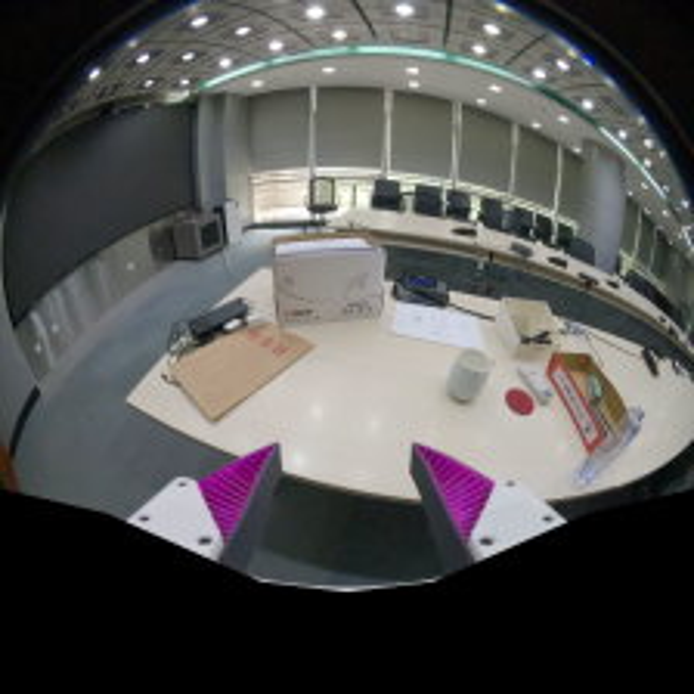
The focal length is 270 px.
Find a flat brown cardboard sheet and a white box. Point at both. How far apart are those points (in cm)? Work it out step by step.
Flat brown cardboard sheet: at (237, 367), depth ≈ 64.5 cm
White box: at (329, 280), depth ≈ 73.6 cm
Offset across the image ≈ 33.0 cm
Depth offset = 73.6 - 64.5 = 9.1 cm
Straight-line distance = sqrt(offset across the image^2 + depth offset^2) = sqrt(33.0^2 + 9.1^2) = 34.2 cm
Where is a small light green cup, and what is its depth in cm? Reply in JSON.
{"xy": [469, 376], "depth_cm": 53.2}
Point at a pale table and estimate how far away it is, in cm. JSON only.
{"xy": [348, 404], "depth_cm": 57.6}
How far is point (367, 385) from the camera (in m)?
0.620
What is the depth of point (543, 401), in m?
0.559
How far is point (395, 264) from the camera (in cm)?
247.4
